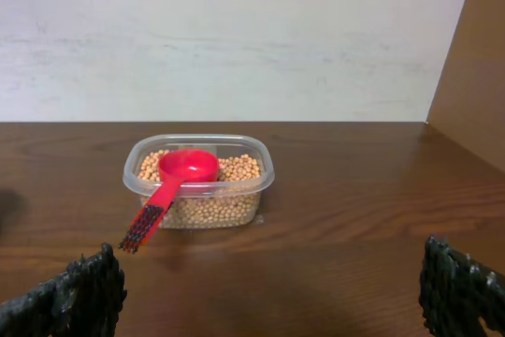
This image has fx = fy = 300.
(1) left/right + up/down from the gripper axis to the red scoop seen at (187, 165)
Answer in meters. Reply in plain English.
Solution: To center the red scoop seen at (187, 165) on the tool axis, the gripper moves 0.089m to the left and 0.070m down.
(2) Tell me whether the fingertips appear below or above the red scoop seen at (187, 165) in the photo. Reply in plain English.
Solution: The fingertips appear below the red scoop seen at (187, 165) in the photo.
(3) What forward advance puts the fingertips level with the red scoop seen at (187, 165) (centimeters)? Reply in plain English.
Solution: Only counting the approach direction, the red scoop seen at (187, 165) is forward of the fingertip plane by 24.2cm.
